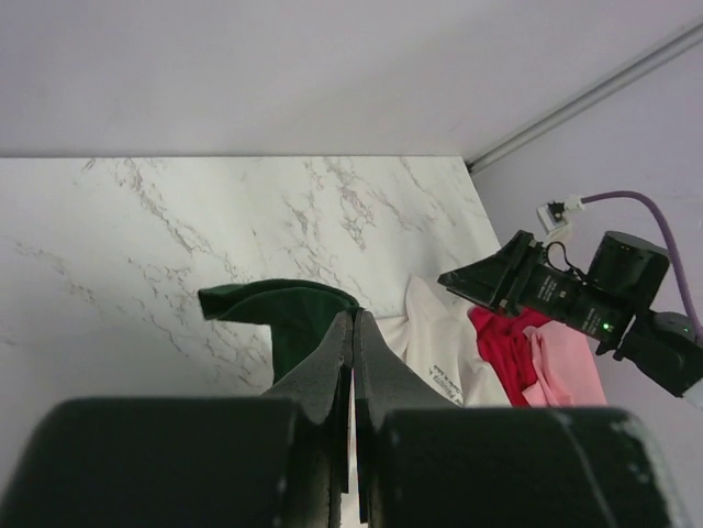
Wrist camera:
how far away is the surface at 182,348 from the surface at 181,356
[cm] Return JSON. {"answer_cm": 0.8}
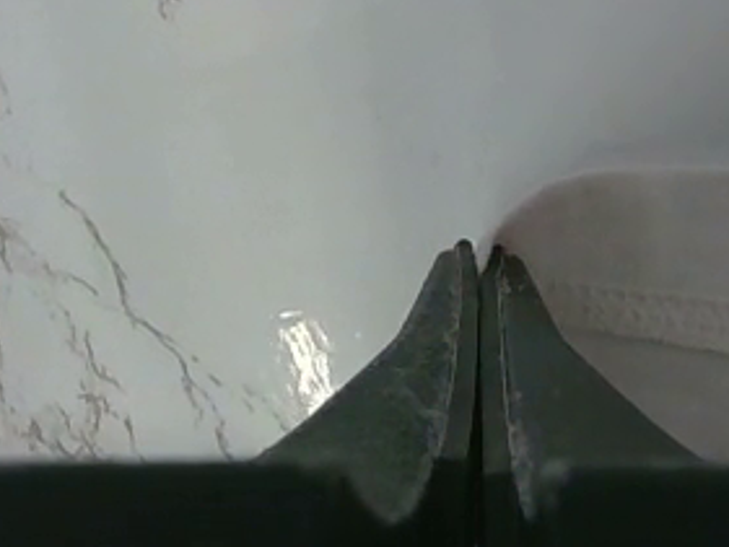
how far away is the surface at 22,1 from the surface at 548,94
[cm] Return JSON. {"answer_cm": 11.1}
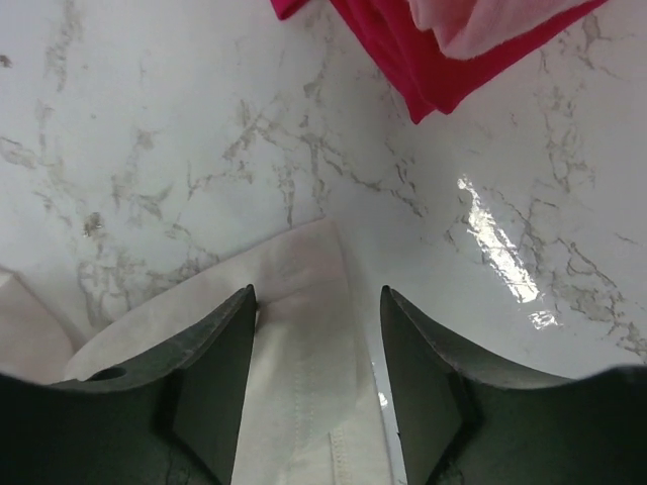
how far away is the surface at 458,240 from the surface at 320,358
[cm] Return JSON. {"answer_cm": 7.4}
